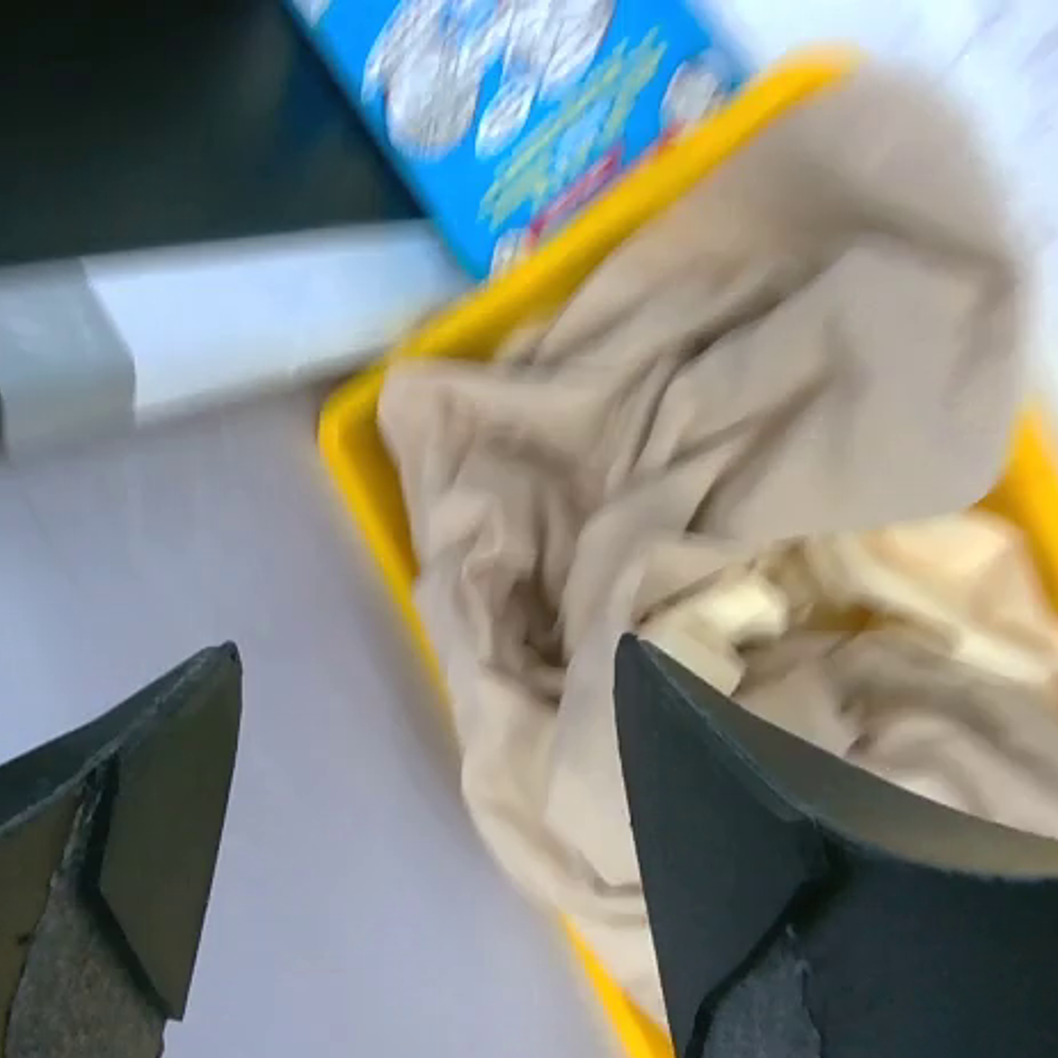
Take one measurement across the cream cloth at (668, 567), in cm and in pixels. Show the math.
Real size ~ 17.5 cm
Endpoints: (428, 627), (987, 489)
Size in pixels = sqrt((987 - 428)**2 + (627 - 489)**2) = 576 px
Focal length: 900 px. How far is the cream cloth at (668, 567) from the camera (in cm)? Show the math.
Depth = focal length * real size / size in pixels = 900 * 17.5 / 576 = 27.3 cm
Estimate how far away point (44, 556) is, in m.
0.29
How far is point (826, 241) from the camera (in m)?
0.27
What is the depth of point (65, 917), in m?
0.08
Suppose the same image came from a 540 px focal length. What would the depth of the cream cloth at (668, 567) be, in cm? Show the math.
Depth = focal length * real size / size in pixels = 540 * 17.5 / 576 = 16.4 cm
